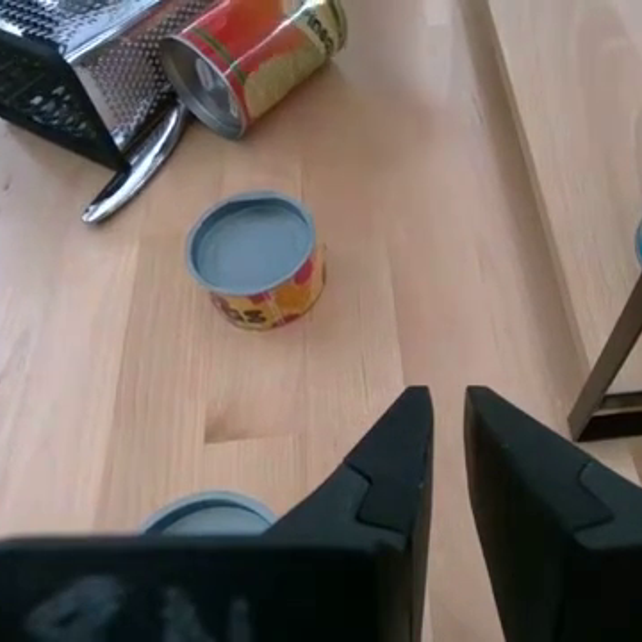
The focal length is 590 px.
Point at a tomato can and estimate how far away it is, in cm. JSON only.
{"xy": [252, 239], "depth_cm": 29.2}
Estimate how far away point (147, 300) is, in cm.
31.2
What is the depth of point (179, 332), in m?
0.300
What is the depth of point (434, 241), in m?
0.317
